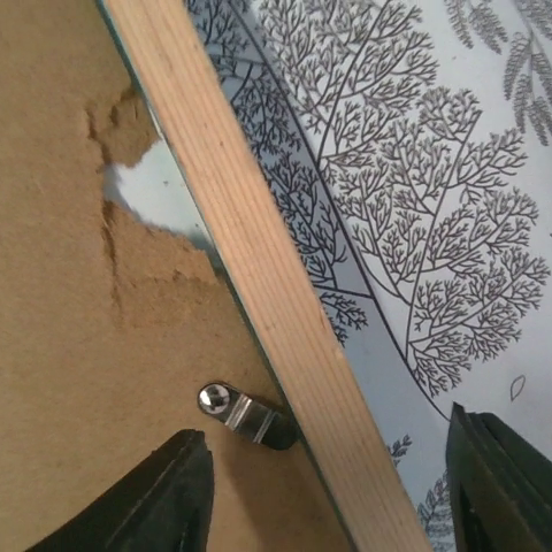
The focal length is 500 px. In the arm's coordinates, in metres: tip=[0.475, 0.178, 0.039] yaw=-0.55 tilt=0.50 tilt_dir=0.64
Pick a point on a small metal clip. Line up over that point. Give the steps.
Small metal clip: at (252, 419)
Where the gripper would land: (322, 446)
Gap right in the picture ≈ -0.013 m
Gap up in the picture ≈ 0.005 m
Picture right, in the arm's axes = (cos(yaw), sin(yaw)) = (cos(-0.55), sin(-0.55)) = (0.853, -0.523)
Picture up, in the arm's axes = (-sin(yaw), cos(yaw)) = (0.523, 0.853)
Move = gap right · picture right + gap up · picture up = -0.013 · (0.853, -0.523) + 0.005 · (0.523, 0.853) = (-0.008, 0.011) m
New position = tip + move = (0.475, 0.178) + (-0.008, 0.011) = (0.467, 0.189) m
Length of the move = √((-0.008)² + 0.011²) = 0.014 m
Lined up already (within 0.02 m)? 0.014 < 0.02, so yes
